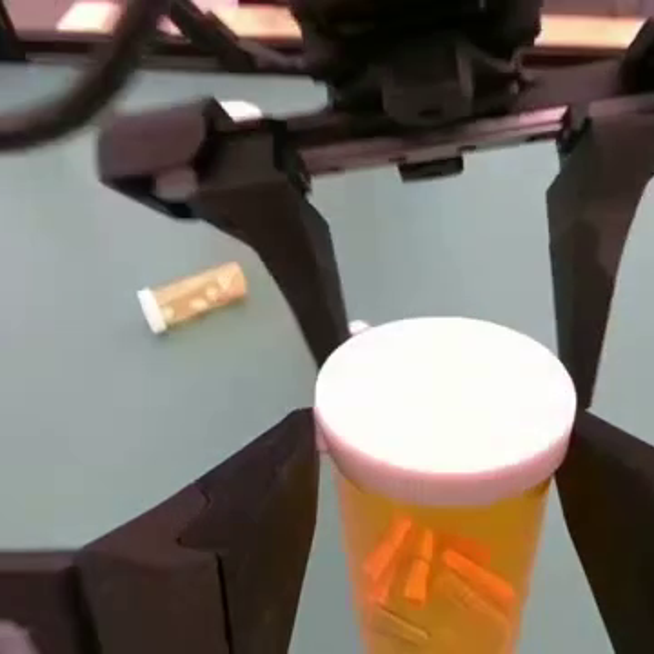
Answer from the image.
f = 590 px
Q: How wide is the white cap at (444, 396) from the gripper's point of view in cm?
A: 4 cm
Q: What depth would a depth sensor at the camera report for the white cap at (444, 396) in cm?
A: 10 cm
